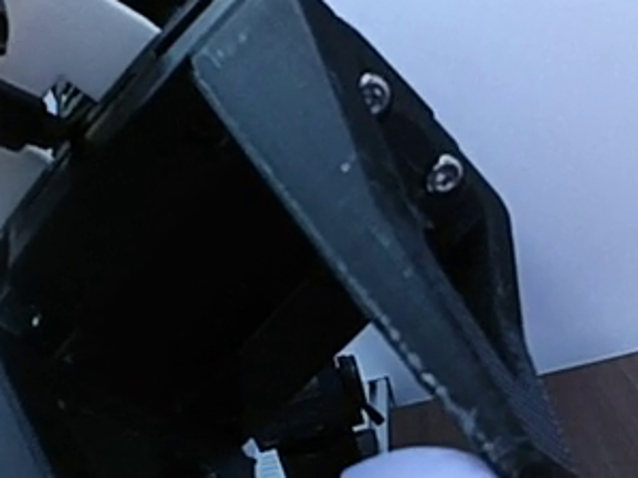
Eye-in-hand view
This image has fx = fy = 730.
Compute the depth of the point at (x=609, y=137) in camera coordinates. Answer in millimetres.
670
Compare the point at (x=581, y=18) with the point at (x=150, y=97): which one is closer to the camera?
point at (x=150, y=97)
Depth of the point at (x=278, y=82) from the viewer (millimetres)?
95
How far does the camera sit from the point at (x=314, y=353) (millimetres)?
149
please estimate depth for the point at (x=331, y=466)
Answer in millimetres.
522
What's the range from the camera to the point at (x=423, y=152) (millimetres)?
121
